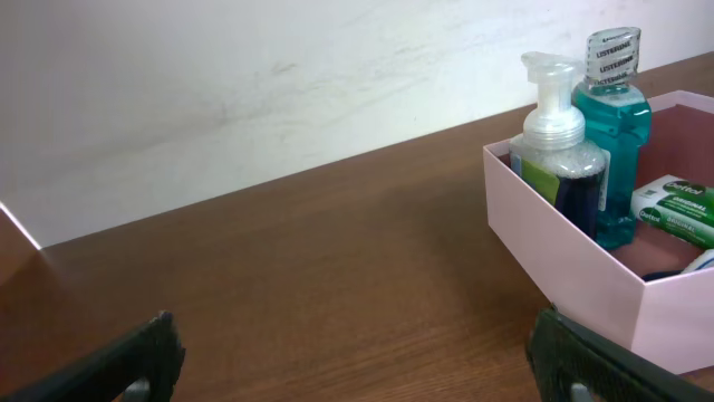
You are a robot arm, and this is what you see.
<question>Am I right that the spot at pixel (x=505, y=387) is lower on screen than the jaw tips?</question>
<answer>Yes</answer>
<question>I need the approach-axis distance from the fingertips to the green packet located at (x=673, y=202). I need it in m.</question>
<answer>0.201 m</answer>
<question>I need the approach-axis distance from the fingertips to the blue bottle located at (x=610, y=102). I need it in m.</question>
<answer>0.191 m</answer>
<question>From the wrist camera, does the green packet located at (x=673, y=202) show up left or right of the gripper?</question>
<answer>Right</answer>
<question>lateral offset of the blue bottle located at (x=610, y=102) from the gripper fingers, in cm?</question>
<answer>18.1 cm right</answer>
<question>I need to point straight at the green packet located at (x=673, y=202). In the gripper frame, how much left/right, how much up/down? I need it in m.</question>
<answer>0.266 m right, 0.061 m down</answer>
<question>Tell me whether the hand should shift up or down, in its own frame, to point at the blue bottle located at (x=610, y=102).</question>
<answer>Up</answer>
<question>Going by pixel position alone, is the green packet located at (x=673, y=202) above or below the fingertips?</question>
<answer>Above</answer>
